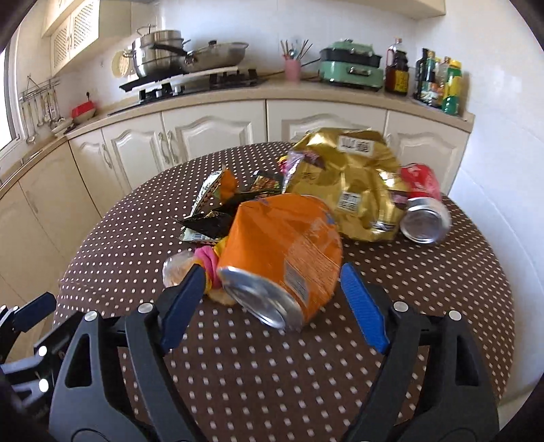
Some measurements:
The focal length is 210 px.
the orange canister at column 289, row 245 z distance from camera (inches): 5
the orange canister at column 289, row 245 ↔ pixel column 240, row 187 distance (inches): 7
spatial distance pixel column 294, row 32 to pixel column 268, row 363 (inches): 49
